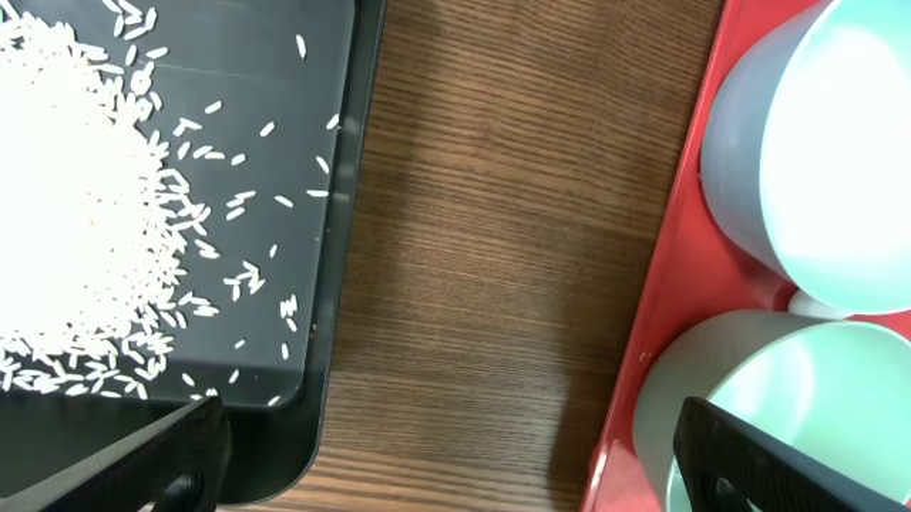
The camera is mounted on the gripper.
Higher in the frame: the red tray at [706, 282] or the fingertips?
the red tray at [706, 282]
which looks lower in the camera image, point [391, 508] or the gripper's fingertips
point [391, 508]
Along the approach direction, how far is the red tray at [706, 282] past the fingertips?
111 mm
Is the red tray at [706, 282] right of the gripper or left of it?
right
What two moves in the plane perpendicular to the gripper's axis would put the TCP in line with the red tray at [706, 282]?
right 113 mm, down 29 mm
